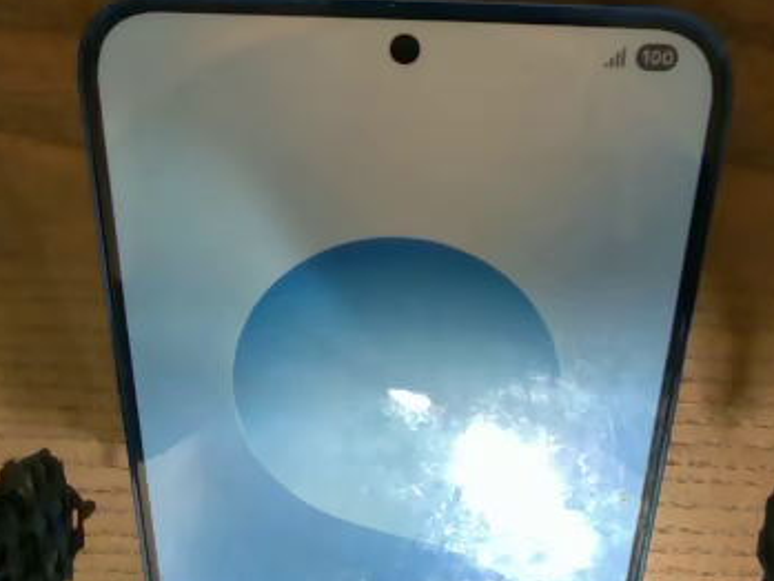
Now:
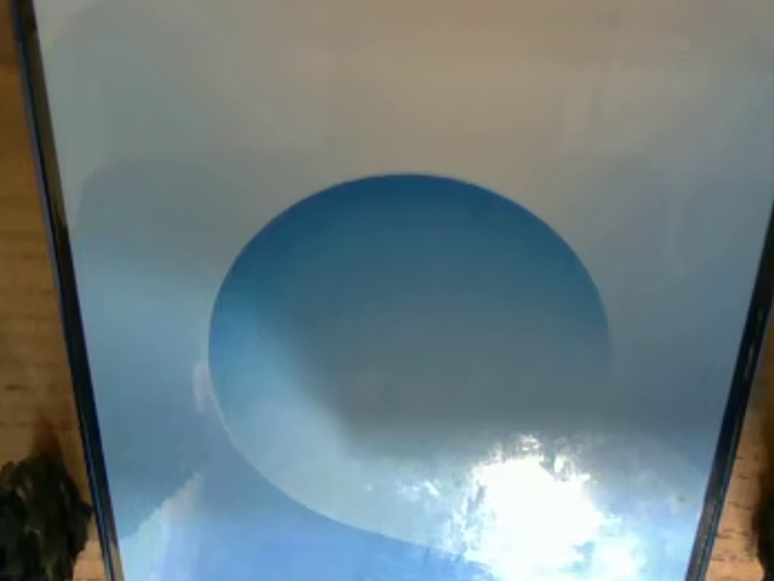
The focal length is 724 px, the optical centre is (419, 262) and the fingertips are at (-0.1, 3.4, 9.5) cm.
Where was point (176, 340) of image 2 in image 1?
[206, 367]
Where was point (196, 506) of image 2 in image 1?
[219, 507]
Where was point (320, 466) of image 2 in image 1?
[323, 472]
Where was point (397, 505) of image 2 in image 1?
[388, 504]
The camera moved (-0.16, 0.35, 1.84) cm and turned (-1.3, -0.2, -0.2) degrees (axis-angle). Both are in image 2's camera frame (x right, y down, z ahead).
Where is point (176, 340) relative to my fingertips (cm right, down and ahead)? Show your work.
In image 1: (206, 367)
Lens distortion: small
Without the rotation = (206, 367) rotated by (1.3, 0.2, 0.2) degrees = (209, 349)
Shift in x = 209 - 176 = 33 px
Pixels from centre = 209 - 419 = -210 px
Depth = (focal length * move right - pixels from centre * move ahead) / shift = (724 * (-0.16) - (-210) * 1.84) / 33 = (-115.84 - (-386.4)) / 33 = 270.56 / 33 = 8.2 cm
Right of the camera = (x - centre x) * depth / focal length = (176 - 419) * 8.2 / 724 = -2.8 cm
Down from the camera = (y - centre y) * depth / focal length = (340 - 262) * 8.2 / 724 = 0.9 cm
Offset = (right, down, depth) - fingertips = (-2.8, 0.9, 8.2) - (-0.1, 3.4, 9.5) = (-2.7, -2.5, -1.3) cm
Between the fingers? no
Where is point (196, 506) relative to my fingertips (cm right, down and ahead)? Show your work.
In image 1: (219, 507)
Lens distortion: small
Without the rotation = (219, 507) rotated by (1.3, 0.2, 0.2) degrees = (222, 488)
Shift in x = 222 - 196 = 26 px
Pixels from centre = 222 - 419 = -197 px
Depth = (focal length * move right - pixels from centre * move ahead) / shift = (724 * (-0.16) - (-197) * 1.84) / 26 = (-115.84 - (-362.48)) / 26 = 246.64 / 26 = 9.5 cm
Right of the camera = (x - centre x) * depth / focal length = (196 - 419) * 9.5 / 724 = -2.9 cm
Down from the camera = (y - centre y) * depth / focal length = (506 - 262) * 9.5 / 724 = 3.2 cm
Offset = (right, down, depth) - fingertips = (-2.9, 3.2, 9.5) - (-0.1, 3.4, 9.5) = (-2.8, -0.2, 0.0) cm
Between the fingers? maybe
